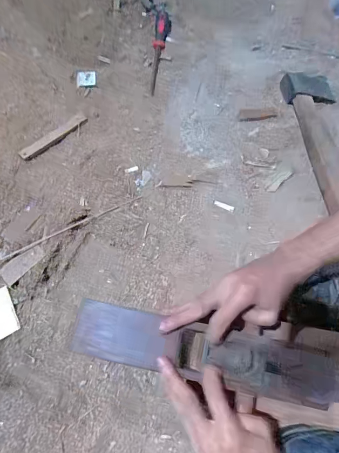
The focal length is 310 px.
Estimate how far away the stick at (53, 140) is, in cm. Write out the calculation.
Opposite edges: (21, 158), (85, 117)
Real size ≈ 15.0 cm
Size in the image = √((85 − 21)² + (158 − 117)²) = 76 px
Depth = focal length × real size / size in the image = 310 × 15.0 / 76 = 61.2 cm
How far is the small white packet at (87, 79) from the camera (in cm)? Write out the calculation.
Opposite edges: (76, 79), (96, 79)
Real size ≈ 4.3 cm
Size in the image = 96 − 76 = 20 px
Depth = focal length × real size / size in the image = 310 × 4.3 / 20 = 66.7 cm
